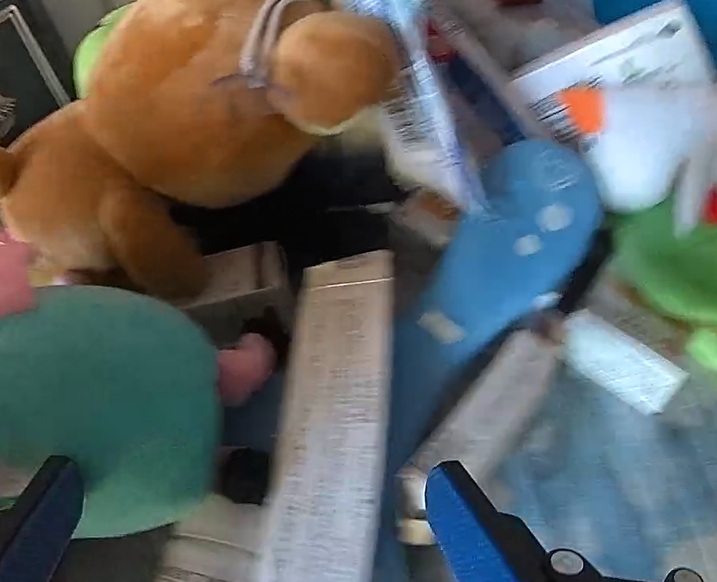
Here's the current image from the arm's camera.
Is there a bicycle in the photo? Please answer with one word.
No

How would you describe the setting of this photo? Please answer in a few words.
A cluttered pile of assorted items

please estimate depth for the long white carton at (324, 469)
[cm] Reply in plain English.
The camera sees the long white carton at (324, 469) at a depth of 13.6 centimetres.

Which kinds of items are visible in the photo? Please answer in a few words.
Plush toys, narrow cartons, a blue rounded object and packaging

